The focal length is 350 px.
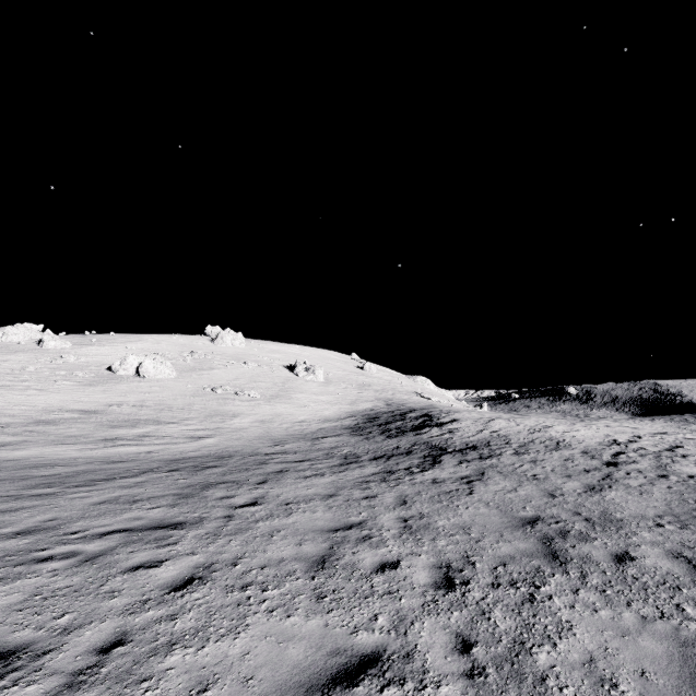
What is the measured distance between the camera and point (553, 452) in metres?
15.1

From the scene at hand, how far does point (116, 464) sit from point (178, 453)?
3.15m

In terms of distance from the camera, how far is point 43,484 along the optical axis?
11380 millimetres

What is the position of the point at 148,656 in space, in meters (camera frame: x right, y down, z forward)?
(-2.24, 3.47, 3.92)

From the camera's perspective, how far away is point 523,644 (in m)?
4.13

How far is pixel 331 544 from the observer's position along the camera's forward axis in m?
6.88

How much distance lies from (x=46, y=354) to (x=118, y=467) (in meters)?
46.9

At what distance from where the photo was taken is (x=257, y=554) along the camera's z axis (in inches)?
253

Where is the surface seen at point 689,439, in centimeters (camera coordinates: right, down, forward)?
(1767, 481, 1802)

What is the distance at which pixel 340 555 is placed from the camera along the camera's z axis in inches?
252

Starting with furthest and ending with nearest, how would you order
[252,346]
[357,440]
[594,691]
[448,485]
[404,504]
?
[252,346], [357,440], [448,485], [404,504], [594,691]

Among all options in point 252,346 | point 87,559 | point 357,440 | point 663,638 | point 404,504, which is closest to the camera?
point 663,638

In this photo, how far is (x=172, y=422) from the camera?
2824 cm

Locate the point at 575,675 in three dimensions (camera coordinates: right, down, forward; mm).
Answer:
(2382, 3450, 3652)

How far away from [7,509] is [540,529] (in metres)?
12.8

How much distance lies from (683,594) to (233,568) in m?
6.80

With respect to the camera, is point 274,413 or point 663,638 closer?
point 663,638

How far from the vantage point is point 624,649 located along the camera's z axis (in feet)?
13.1

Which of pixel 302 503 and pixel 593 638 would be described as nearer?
pixel 593 638

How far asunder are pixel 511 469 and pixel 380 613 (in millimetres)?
9830

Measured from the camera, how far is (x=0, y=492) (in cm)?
1037

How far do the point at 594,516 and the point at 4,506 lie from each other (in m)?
14.7
